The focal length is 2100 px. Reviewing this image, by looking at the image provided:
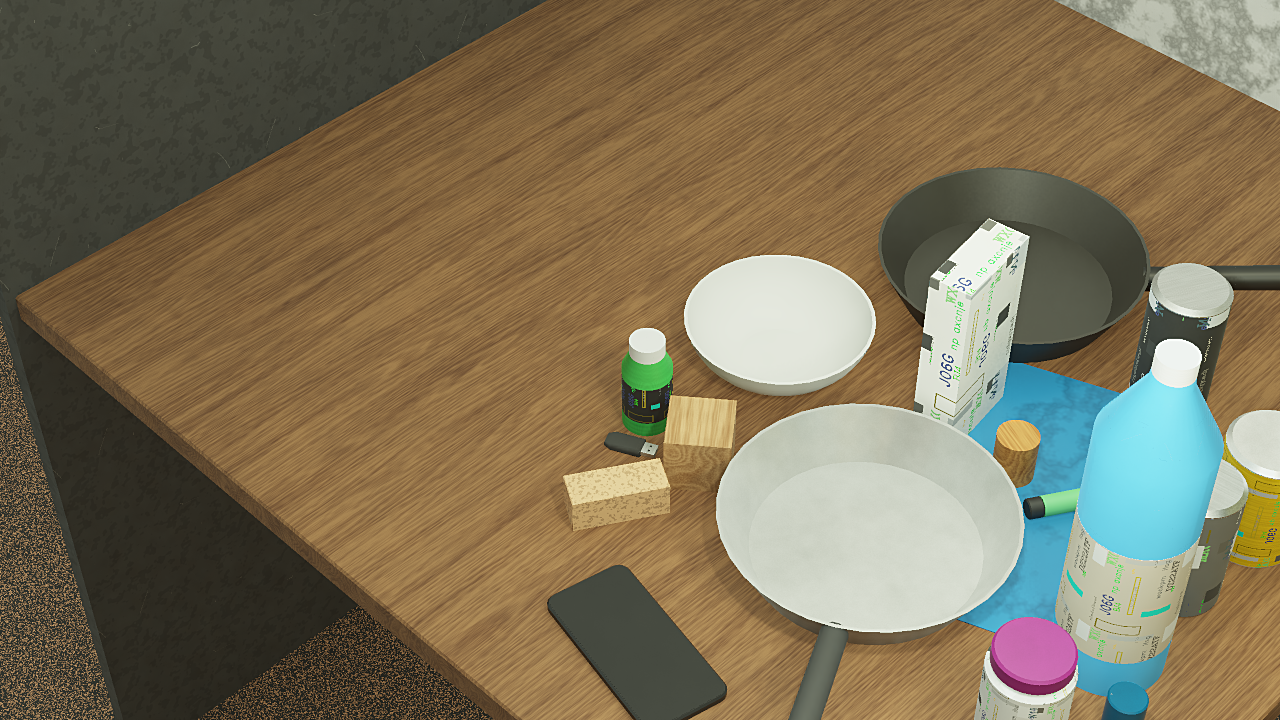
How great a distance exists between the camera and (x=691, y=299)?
1818 mm

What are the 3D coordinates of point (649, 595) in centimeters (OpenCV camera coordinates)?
(0.7, 18.2, 163.0)

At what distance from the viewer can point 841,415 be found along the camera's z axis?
5.667 feet

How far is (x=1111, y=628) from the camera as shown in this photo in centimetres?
151.6

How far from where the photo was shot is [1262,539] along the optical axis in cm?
163.2

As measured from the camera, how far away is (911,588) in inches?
64.53

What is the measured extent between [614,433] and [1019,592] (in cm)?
35.8

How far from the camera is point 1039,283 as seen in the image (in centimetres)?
189.7

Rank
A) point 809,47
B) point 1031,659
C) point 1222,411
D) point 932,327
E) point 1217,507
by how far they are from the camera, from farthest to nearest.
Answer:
point 809,47 > point 1222,411 > point 932,327 > point 1217,507 > point 1031,659

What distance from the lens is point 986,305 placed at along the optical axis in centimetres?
166.1

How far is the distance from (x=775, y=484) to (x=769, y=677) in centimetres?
19.1

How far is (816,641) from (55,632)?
1.27m

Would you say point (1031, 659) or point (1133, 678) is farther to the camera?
point (1133, 678)

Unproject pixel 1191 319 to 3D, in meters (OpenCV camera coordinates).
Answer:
(0.445, -0.033, 1.699)

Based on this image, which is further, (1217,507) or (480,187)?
(480,187)

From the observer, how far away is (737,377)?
1.75 metres

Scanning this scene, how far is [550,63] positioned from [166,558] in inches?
26.09
